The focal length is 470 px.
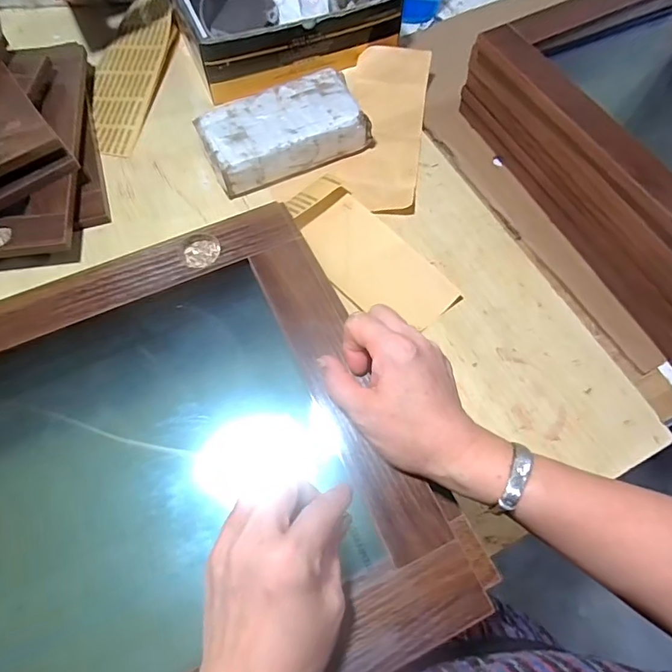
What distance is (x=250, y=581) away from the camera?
23.7 centimetres

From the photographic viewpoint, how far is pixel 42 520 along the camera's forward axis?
491 mm

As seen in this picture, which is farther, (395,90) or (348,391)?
(395,90)

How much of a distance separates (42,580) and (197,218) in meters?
0.438

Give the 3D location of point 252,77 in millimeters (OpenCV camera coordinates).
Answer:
(-122, -377, 687)

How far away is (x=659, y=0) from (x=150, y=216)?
782 mm

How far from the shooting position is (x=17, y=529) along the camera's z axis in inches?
18.70

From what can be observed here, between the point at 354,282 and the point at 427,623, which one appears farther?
the point at 354,282

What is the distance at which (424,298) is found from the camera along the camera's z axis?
56.8 cm

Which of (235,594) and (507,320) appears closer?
(235,594)

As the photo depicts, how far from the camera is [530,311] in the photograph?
561mm

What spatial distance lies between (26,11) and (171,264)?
717mm

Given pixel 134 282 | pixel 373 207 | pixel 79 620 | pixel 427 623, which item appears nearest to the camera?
pixel 427 623

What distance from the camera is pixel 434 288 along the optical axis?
0.571 m

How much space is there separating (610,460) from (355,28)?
2.157ft

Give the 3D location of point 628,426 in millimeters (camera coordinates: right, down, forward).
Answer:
(315, 97, 507)

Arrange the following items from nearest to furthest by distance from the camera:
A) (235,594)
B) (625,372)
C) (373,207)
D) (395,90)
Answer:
(235,594)
(625,372)
(373,207)
(395,90)

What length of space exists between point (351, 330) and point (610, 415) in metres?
0.355

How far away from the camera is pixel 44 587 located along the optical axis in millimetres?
477

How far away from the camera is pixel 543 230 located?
0.624 m

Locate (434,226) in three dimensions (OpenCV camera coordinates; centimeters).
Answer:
(12.9, -14.3, 61.5)

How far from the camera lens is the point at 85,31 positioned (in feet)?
2.530

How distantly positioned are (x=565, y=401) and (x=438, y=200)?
0.302m
